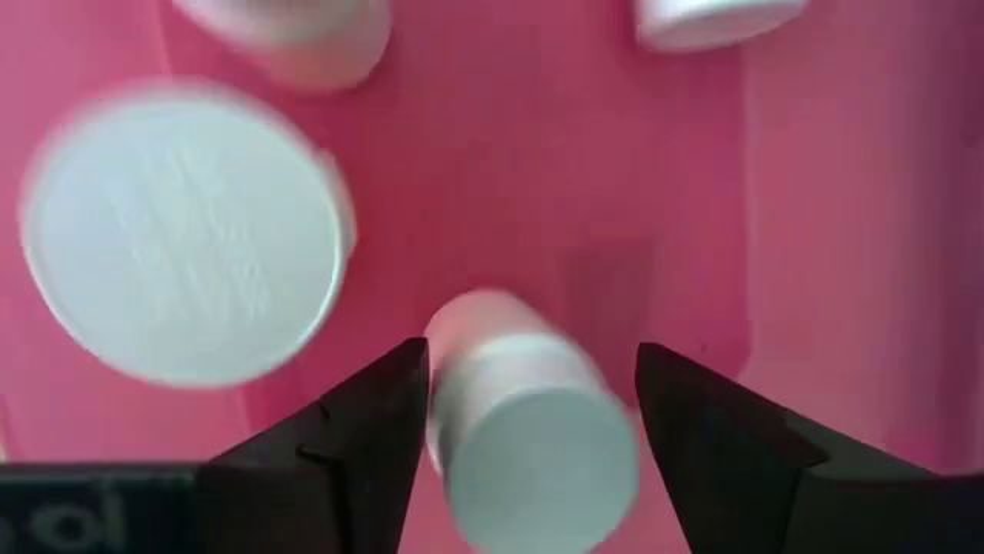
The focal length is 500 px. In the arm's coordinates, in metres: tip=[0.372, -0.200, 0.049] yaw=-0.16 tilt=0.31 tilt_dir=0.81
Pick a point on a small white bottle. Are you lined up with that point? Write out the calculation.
Small white bottle: at (529, 439)
Going straight down, the gripper lands at: (541, 368)
Error right in the image ≈ -0.008 m
Error up in the image ≈ -0.006 m
Image right, in the arm's axes = (cos(yaw), sin(yaw)) = (cos(-0.16), sin(-0.16)) = (0.987, -0.159)
Image up, in the arm's axes = (-sin(yaw), cos(yaw)) = (0.159, 0.987)
Move = error right * image right + error up * image up = -0.008 * (0.987, -0.159) + (-0.006) * (0.159, 0.987) = (-0.009, -0.005) m
New position = tip + move = (0.372, -0.200) + (-0.009, -0.005) = (0.363, -0.205) m
Distance to move = sqrt((-0.009)^2 + (-0.005)^2) = 0.010 m
Lined up (within 0.02 m)? 0.010 < 0.02, so yes
